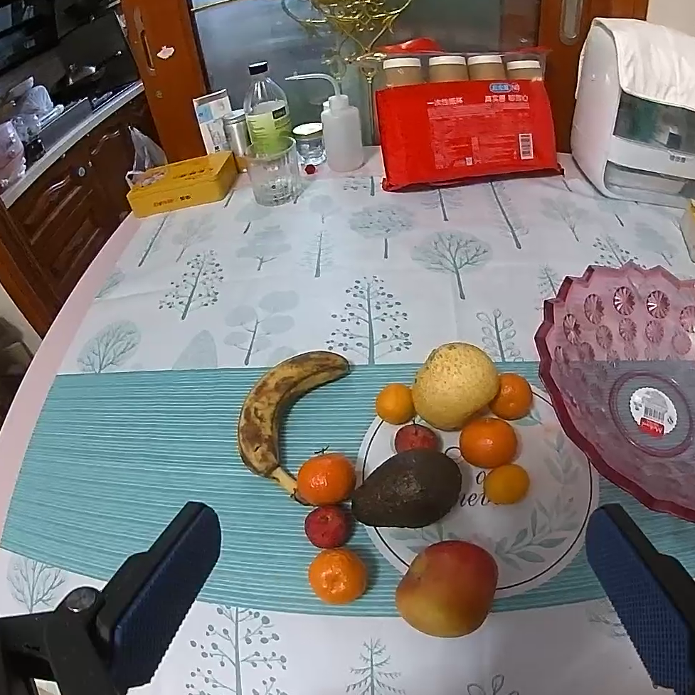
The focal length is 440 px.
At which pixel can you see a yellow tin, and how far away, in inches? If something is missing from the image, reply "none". (x=182, y=184), 23.9 inches
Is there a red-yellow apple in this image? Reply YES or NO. YES
